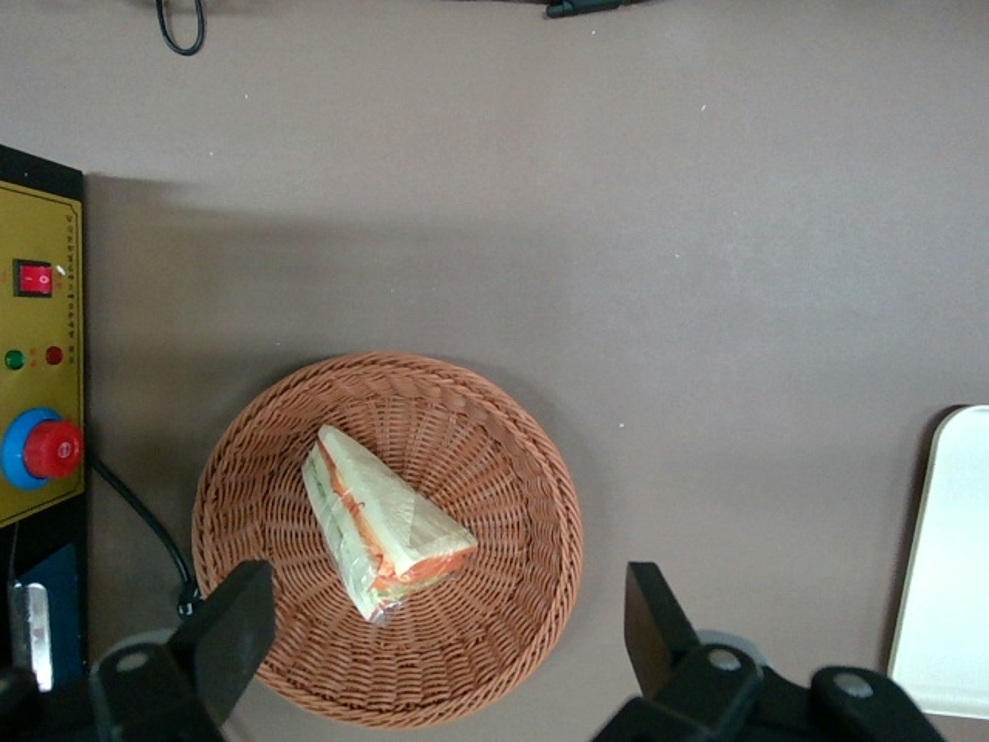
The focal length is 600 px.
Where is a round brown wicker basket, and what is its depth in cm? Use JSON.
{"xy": [543, 466], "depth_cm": 44.1}
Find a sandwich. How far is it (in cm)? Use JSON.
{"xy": [379, 526], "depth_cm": 38.9}
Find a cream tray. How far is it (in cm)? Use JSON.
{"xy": [952, 574], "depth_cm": 49.6}
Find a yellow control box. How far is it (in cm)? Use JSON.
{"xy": [39, 356], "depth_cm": 42.4}
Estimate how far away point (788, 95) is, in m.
0.457
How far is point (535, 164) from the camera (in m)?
0.465
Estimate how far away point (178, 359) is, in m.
0.485
